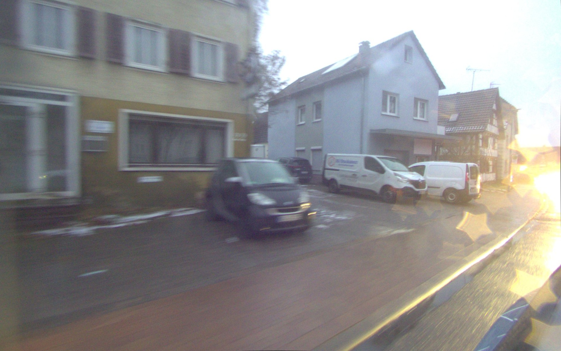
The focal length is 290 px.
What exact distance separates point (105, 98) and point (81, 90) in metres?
0.56

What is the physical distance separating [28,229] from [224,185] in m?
3.58

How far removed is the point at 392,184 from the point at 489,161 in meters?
21.8

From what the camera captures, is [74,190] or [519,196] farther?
[519,196]

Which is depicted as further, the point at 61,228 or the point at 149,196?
the point at 149,196

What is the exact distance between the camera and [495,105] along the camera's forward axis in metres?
25.7

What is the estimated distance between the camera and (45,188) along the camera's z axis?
22.0 ft

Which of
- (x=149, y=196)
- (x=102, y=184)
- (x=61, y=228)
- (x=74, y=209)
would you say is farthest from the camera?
(x=149, y=196)

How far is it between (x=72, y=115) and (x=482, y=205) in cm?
1458

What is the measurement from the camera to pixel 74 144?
6.95 m

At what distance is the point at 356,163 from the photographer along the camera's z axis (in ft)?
43.6

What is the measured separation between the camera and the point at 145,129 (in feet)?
27.5

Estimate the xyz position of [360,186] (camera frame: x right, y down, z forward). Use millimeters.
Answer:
(3808, 638, 13103)

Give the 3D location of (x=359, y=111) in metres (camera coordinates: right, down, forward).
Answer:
(4.56, -3.21, 16.06)

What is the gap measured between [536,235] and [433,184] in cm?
633

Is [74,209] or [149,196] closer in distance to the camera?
[74,209]

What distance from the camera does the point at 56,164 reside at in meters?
8.36

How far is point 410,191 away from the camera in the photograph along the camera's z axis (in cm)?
1144

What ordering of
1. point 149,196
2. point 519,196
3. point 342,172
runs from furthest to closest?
1. point 519,196
2. point 342,172
3. point 149,196

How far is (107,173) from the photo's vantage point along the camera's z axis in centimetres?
773

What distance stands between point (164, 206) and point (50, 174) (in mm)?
3367

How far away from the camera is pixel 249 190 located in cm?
564

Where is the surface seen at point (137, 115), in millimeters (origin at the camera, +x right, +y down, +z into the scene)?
(-3944, -1522, 8190)
